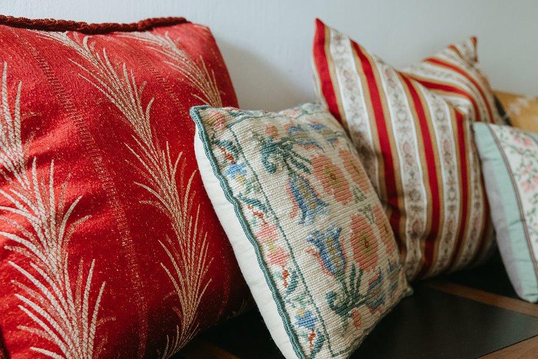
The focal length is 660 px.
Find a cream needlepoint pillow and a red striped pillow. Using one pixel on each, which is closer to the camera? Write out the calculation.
Cream needlepoint pillow: pixel (300, 228), depth ~ 76.1 cm
Red striped pillow: pixel (408, 154), depth ~ 103.5 cm
Comparison: 76.1 < 103.5
Answer: cream needlepoint pillow
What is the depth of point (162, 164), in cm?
78.0
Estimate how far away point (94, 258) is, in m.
0.687
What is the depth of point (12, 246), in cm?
65.1
